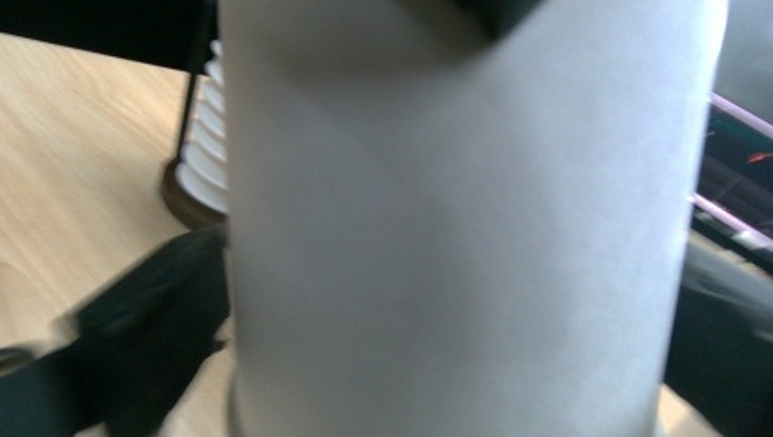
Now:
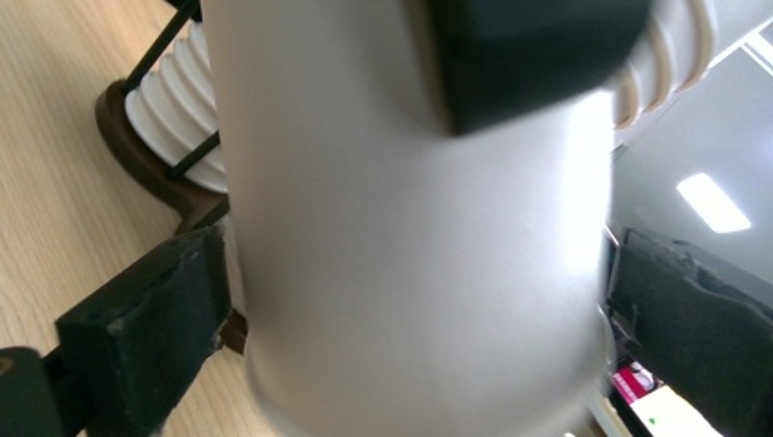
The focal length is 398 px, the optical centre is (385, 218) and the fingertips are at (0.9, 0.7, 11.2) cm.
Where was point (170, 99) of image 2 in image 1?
[206, 155]
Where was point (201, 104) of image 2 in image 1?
[222, 144]
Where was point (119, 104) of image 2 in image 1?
[174, 179]
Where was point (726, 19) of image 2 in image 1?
out of view
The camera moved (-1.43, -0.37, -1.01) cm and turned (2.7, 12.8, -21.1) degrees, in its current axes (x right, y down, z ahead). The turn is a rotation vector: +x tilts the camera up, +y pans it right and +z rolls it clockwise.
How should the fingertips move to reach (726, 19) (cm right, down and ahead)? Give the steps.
Same point in image 1: out of view, so can't triangulate
Depth by eye: about 16.5 cm
Right of the camera: about 14.3 cm
Down from the camera: about -8.3 cm
From the fingertips = (right, down, depth) - fingertips = (14.3, -8.3, 16.5) - (0.9, 0.7, 11.2) = (13.4, -9.0, 5.3) cm
Between the fingers? no
